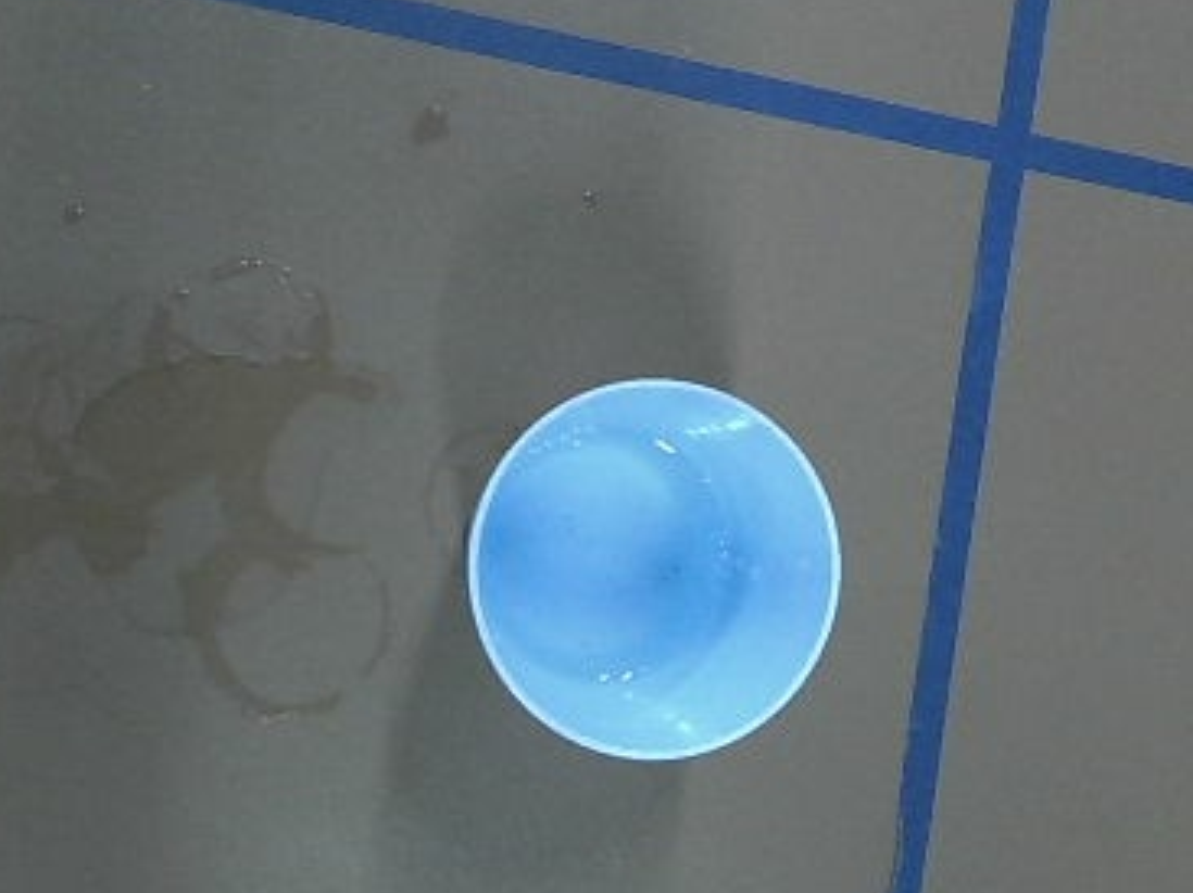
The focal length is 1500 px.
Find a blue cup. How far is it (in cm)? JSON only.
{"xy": [653, 536], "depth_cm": 38.2}
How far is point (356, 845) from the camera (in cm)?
37.6
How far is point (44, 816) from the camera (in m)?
0.364
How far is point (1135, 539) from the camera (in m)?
0.414
